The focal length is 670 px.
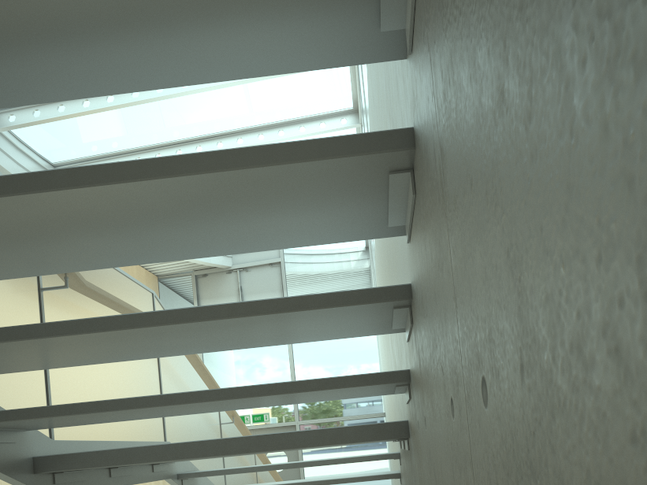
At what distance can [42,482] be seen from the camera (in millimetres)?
2642

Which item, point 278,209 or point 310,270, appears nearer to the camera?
point 278,209

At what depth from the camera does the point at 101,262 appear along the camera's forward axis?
1.68 meters

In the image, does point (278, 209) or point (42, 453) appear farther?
point (42, 453)

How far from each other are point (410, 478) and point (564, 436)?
266 centimetres

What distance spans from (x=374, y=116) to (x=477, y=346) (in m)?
2.68

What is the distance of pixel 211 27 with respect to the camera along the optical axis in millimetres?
1151

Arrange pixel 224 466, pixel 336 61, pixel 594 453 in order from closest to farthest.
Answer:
pixel 594 453, pixel 336 61, pixel 224 466

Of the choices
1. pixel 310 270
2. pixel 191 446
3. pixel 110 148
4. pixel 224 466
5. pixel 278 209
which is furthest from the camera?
pixel 310 270

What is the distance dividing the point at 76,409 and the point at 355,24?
154 cm

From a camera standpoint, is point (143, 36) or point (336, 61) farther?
point (336, 61)

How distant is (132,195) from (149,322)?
0.47m

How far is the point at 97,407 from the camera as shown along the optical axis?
2.13 meters

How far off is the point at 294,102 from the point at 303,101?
0.13 m

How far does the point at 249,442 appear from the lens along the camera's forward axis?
8.37 feet

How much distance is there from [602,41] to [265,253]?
14979 millimetres

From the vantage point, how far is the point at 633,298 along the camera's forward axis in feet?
0.87

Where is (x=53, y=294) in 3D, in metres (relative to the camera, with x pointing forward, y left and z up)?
(3.15, 1.23, -0.24)

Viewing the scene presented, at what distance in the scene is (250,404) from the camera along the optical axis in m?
2.35

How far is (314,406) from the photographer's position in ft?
46.3

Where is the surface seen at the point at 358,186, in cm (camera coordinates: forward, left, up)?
(137, -7, 10)

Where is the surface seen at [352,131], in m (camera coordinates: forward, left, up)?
(10.93, -0.45, 1.61)

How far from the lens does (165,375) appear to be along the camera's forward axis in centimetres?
453
